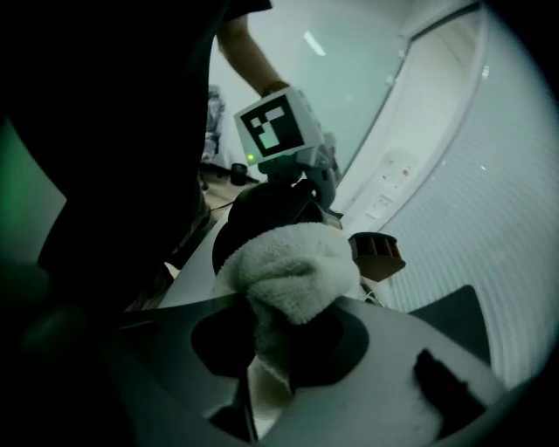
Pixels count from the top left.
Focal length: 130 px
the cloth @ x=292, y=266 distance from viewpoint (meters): 0.084
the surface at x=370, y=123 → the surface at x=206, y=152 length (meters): 2.054
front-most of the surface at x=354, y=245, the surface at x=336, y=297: surface at x=336, y=297
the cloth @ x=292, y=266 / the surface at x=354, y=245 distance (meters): 0.369
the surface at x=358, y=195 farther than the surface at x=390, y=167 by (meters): 0.481
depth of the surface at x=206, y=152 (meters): 1.599
